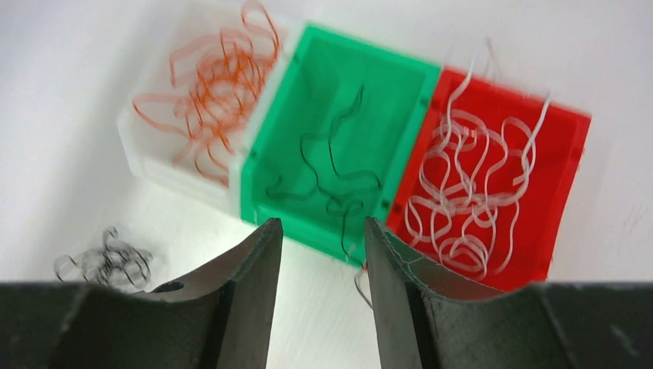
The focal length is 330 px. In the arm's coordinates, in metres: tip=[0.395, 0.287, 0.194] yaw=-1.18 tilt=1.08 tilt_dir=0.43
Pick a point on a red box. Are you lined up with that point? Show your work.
Red box: pixel (495, 103)
Spot straight below the gripper: (334, 236)
Error right in the image ≈ 0.134 m
Error up in the image ≈ 0.106 m
Image right, in the arm's axes = (cos(yaw), sin(yaw)) = (cos(-1.18), sin(-1.18)) = (0.381, -0.925)
Image up, in the arm's axes = (-sin(yaw), cos(yaw)) = (0.925, 0.381)
Move = error right × image right + error up × image up = 0.134 × (0.381, -0.925) + 0.106 × (0.925, 0.381) = (0.149, -0.084) m
New position = tip + move = (0.395, 0.287) + (0.149, -0.084) = (0.544, 0.203) m
Distance to move = √(0.149² + (-0.084)²) = 0.171 m
Lined up (within 0.02 m)? 0.171 ≥ 0.02, so no
